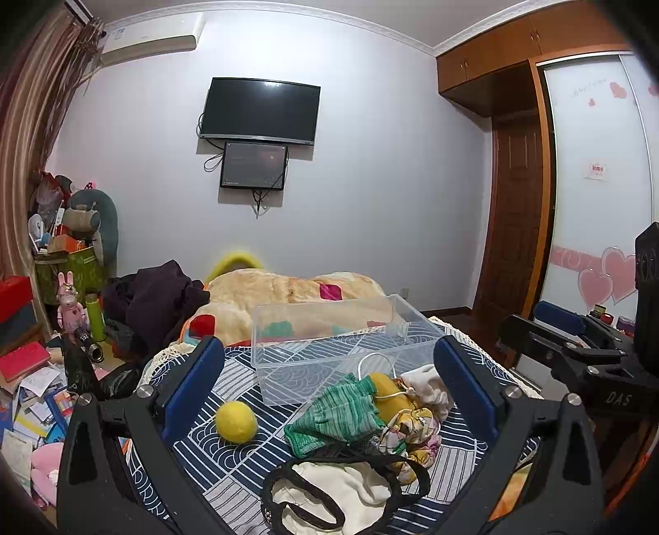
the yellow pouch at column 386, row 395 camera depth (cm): 23.2
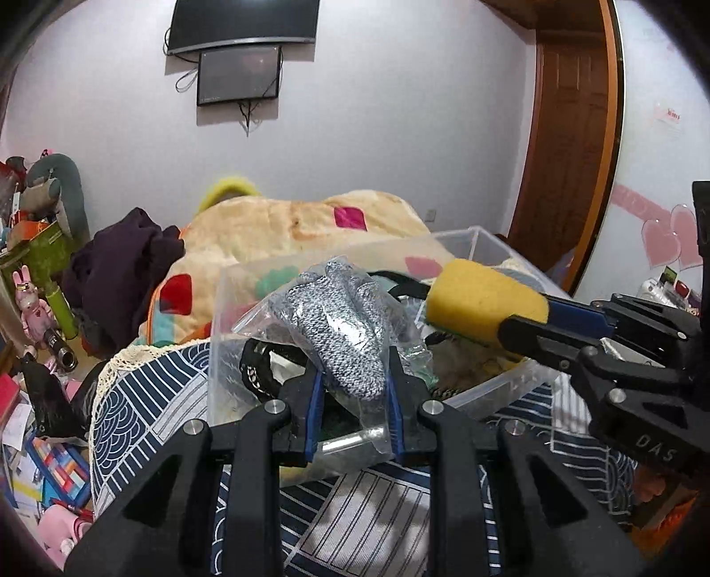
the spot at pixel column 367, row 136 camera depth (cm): 135.4
